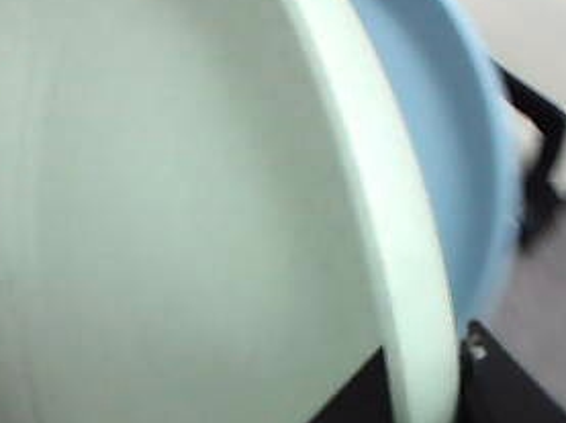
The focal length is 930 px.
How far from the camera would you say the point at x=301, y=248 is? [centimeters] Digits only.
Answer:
16.3
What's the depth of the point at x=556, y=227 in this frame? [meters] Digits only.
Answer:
0.468
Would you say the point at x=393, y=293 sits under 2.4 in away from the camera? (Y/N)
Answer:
N.
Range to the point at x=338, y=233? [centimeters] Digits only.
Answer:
15.4
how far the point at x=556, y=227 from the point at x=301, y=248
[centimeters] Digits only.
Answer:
33.5
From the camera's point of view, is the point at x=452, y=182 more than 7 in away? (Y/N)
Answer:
Y.
